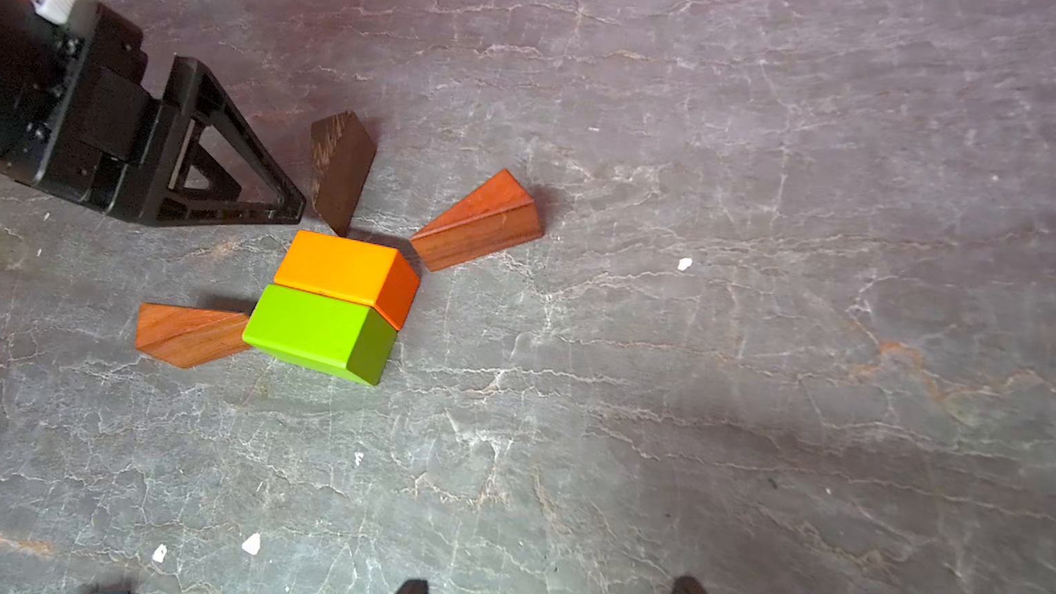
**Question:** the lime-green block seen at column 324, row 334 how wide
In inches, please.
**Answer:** 1.3 inches, roughly.

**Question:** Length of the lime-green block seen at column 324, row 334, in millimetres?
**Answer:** It measures roughly 67 millimetres.

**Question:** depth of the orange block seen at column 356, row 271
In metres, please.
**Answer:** Roughly 0.224 metres.

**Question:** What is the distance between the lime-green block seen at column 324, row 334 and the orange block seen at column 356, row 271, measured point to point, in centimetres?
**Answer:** ~3.2 centimetres

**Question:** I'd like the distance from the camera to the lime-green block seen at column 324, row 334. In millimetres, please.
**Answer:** The camera is 215 millimetres from the lime-green block seen at column 324, row 334.

